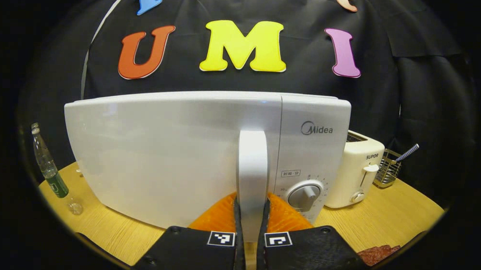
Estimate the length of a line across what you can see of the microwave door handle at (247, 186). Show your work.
Real size ≈ 2.0 cm
Opposite edges: (237, 186), (267, 186)
Apparent size = 267 - 237 = 30 px
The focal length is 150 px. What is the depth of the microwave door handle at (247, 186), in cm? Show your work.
Distance = focal length × real size / apparent size = 150 × 2.0 / 30 = 10.0 cm
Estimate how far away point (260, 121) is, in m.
0.12
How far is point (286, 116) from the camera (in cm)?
11.9
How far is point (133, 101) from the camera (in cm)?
10.7
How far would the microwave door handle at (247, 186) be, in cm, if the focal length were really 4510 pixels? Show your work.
Distance = focal length × real size / apparent size = 4510 × 2.0 / 30 = 300.7 cm
